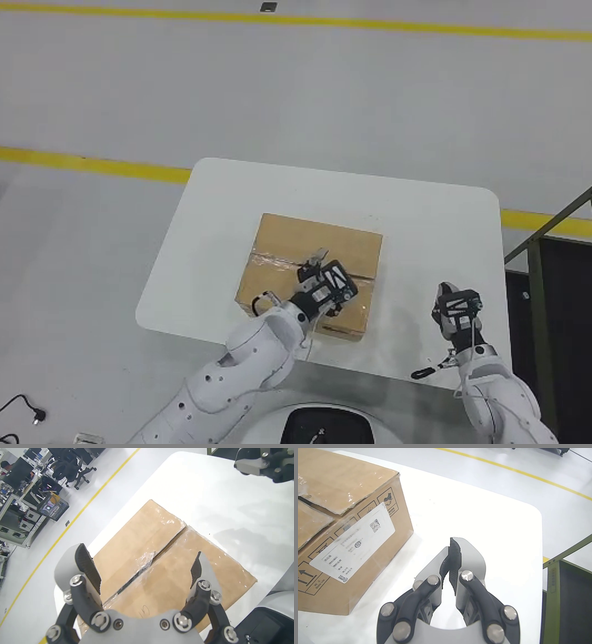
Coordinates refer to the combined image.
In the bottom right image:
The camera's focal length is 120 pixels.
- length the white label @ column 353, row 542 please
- 12.7 centimeters
